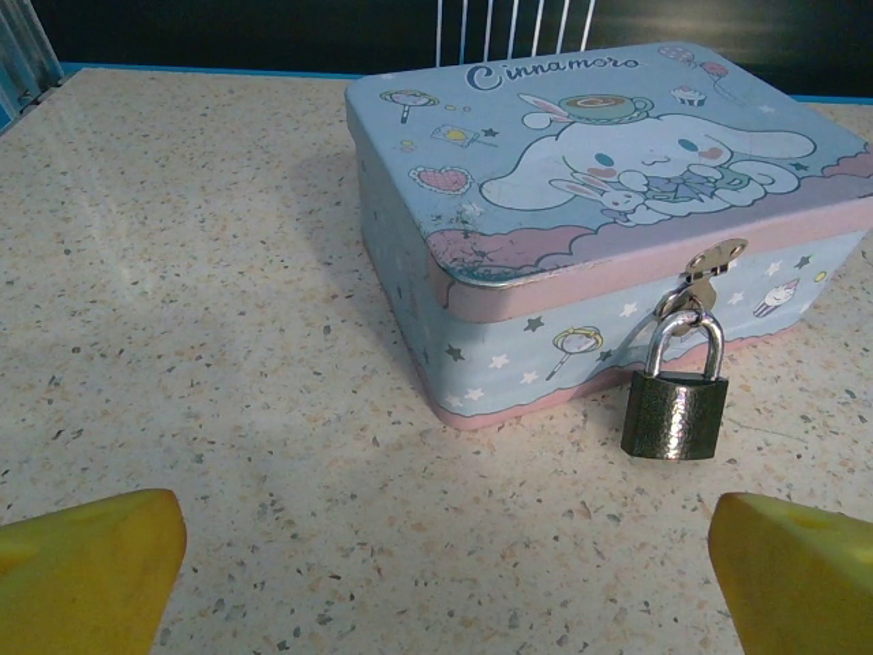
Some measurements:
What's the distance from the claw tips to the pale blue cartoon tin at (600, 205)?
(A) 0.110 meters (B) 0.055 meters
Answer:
(A) 0.110 meters
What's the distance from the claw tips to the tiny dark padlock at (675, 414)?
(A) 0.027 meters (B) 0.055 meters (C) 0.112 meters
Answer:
(C) 0.112 meters
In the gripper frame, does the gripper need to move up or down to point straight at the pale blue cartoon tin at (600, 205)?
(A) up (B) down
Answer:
(A) up
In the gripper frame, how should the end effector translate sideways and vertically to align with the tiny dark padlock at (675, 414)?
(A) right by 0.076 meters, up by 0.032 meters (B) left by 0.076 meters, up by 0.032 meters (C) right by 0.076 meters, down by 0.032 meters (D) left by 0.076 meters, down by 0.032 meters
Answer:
(C) right by 0.076 meters, down by 0.032 meters
